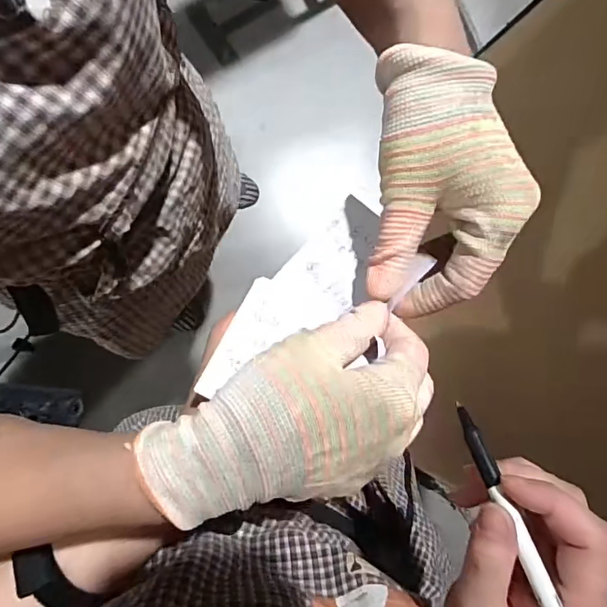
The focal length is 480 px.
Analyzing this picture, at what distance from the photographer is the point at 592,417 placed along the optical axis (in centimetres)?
82.0

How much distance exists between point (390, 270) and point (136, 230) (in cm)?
31.5

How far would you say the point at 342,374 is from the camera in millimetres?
213

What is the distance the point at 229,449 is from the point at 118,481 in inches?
2.27

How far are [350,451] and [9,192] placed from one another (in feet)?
0.854

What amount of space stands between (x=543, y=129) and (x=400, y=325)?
0.913m

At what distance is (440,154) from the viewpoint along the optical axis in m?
0.231

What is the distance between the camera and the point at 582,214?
2.654 feet

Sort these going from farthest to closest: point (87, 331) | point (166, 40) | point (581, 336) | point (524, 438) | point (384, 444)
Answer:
point (524, 438) → point (581, 336) → point (87, 331) → point (166, 40) → point (384, 444)

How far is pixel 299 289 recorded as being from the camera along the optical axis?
0.292 m

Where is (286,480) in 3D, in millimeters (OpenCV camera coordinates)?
(-7, 77, 206)

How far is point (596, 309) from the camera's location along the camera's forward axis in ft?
2.600

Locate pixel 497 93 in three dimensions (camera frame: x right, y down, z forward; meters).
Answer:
(0.426, -0.457, 1.087)

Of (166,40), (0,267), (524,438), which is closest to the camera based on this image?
(0,267)

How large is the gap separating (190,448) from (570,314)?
83.5cm

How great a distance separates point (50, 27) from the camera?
0.274 m

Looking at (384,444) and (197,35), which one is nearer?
(384,444)

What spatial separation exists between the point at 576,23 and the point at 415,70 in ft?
2.938

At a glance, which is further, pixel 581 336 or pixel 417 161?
pixel 581 336

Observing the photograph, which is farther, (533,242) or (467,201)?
(533,242)

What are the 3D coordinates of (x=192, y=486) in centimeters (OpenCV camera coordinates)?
(-4.5, 7.4, 19.2)

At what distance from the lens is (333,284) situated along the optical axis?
0.294 m

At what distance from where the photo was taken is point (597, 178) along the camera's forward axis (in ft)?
2.632
